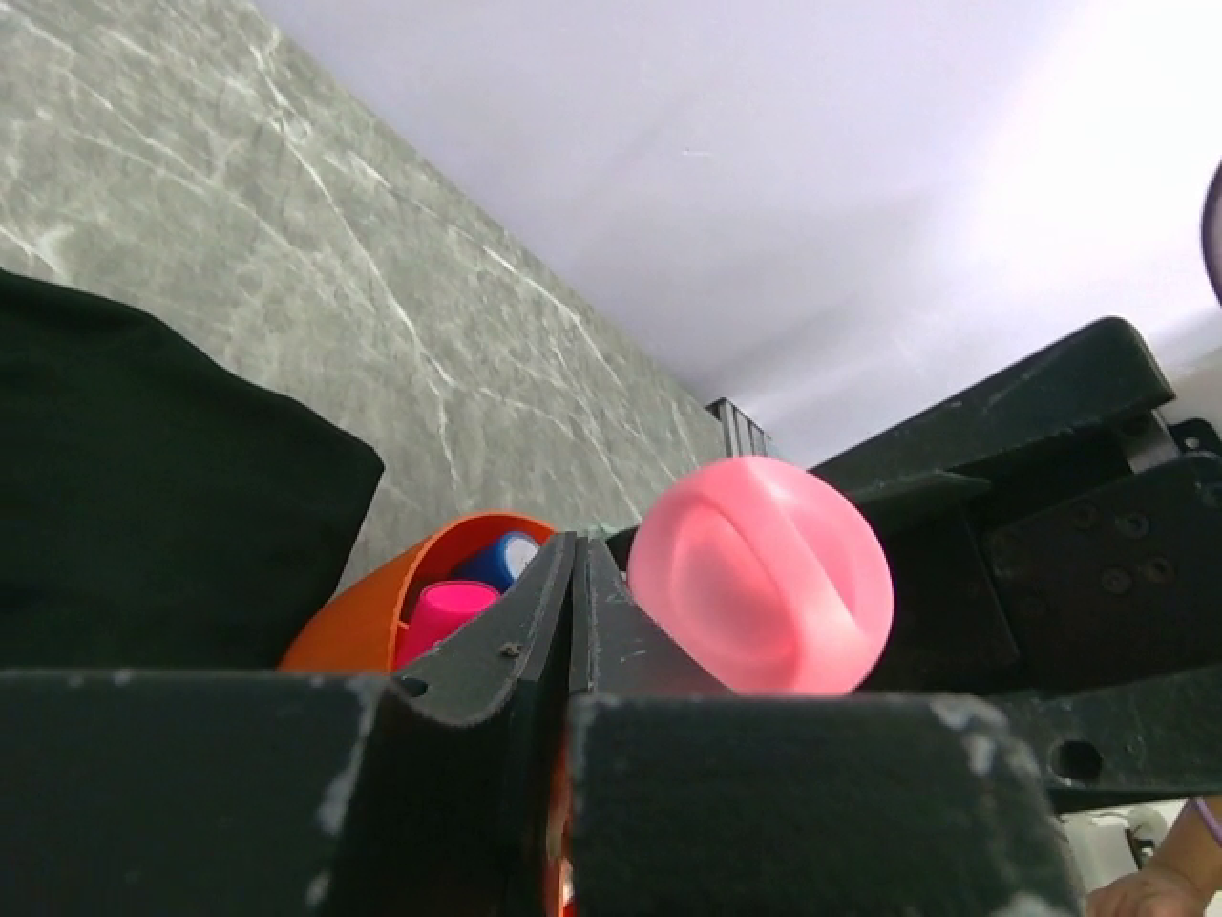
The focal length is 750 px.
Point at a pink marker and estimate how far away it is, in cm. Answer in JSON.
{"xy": [760, 572], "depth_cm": 10.8}
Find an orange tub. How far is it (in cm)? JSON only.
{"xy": [350, 635], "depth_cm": 22.8}
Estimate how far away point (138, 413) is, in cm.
25.7
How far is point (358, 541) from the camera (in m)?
0.337
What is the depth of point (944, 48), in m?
0.500
